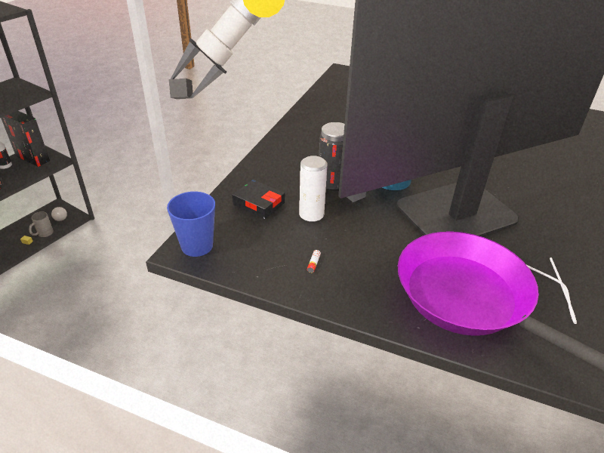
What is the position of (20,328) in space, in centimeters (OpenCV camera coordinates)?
(-107.9, 39.1, 193.8)

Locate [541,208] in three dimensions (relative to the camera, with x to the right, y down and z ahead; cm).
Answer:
(53.1, -4.1, 112.2)

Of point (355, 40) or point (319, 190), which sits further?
point (319, 190)

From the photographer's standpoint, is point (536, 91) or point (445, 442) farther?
point (445, 442)

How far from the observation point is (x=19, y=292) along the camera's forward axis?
2.08 meters

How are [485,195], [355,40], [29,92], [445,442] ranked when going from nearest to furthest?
[355,40], [485,195], [445,442], [29,92]

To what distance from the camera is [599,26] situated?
3.081 ft

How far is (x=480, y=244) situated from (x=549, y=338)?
235mm

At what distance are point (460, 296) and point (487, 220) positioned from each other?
0.24 meters

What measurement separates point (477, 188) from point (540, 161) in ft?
1.16

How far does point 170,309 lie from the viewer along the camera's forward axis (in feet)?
6.66

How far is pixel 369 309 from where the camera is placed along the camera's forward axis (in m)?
0.88

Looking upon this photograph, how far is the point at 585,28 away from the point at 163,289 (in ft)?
5.68

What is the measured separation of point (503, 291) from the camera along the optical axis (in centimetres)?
91.9

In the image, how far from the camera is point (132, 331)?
6.372 ft

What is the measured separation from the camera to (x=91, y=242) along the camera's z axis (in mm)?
2325

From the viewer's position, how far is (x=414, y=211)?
1.08 meters

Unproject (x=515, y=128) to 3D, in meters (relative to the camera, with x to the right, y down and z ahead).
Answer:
(0.425, -0.195, 1.010)

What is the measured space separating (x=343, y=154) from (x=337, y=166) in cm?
25.0

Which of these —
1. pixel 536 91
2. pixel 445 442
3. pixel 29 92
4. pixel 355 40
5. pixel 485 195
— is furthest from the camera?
pixel 29 92

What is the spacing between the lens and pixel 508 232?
1.05 metres

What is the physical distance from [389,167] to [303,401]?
3.557 ft

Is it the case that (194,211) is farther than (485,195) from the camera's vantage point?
No
